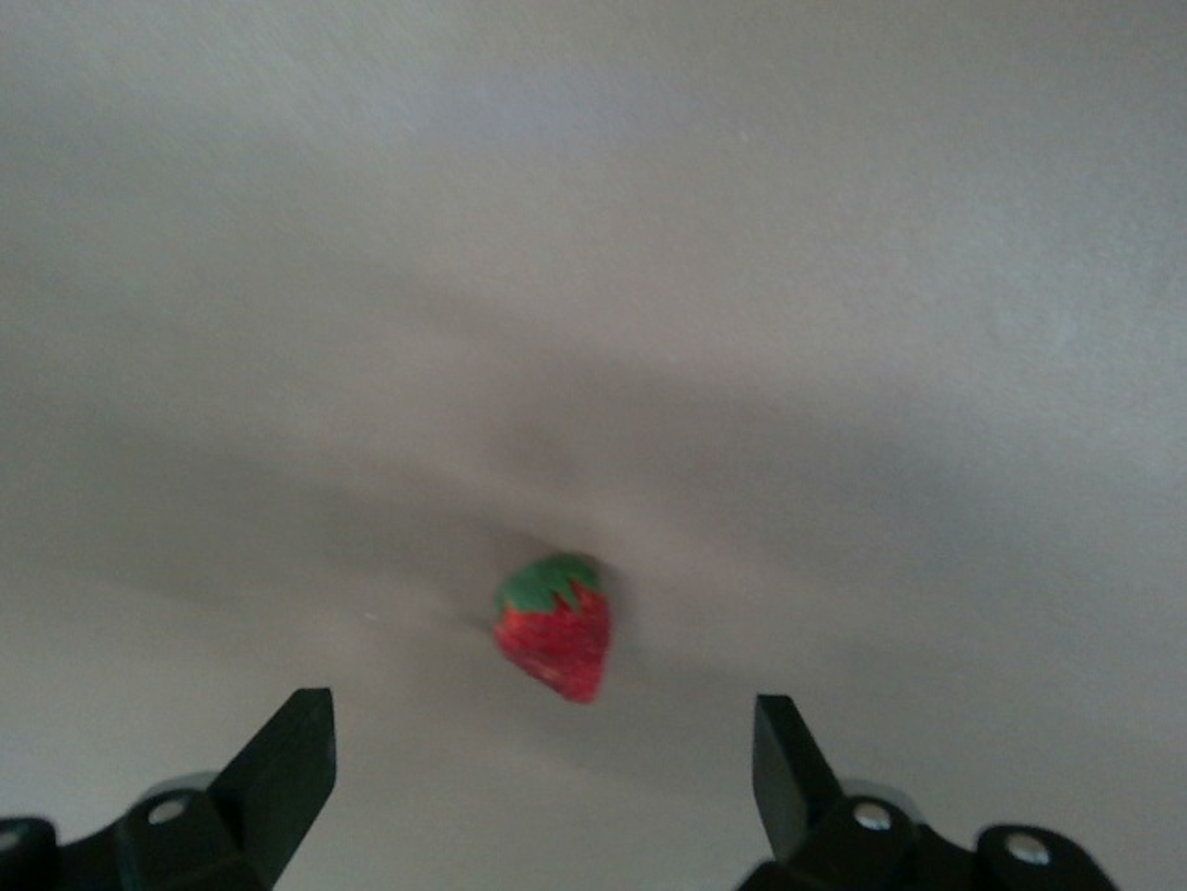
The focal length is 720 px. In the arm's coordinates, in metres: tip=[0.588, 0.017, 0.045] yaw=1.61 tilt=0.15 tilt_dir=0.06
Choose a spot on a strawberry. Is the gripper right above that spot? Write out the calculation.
Strawberry: at (553, 611)
Where the gripper would land: (554, 659)
Offset right in the picture ~ 0.001 m
Offset up in the picture ~ 0.013 m
Picture right, in the arm's axes = (cos(yaw), sin(yaw)) = (cos(1.61), sin(1.61)) = (-0.039, 0.999)
Picture up, in the arm's axes = (-sin(yaw), cos(yaw)) = (-0.999, -0.039)
Move = offset right * picture right + offset up * picture up = 0.001 * (-0.039, 0.999) + 0.013 * (-0.999, -0.039) = (-0.013, 0.000) m
New position = tip + move = (0.588, 0.017) + (-0.013, 0.000) = (0.575, 0.017) m
Length of the move = sqrt((-0.013)**2 + 0.000**2) = 0.013 m
Lined up (within 0.02 m)? 0.013 < 0.02, so yes
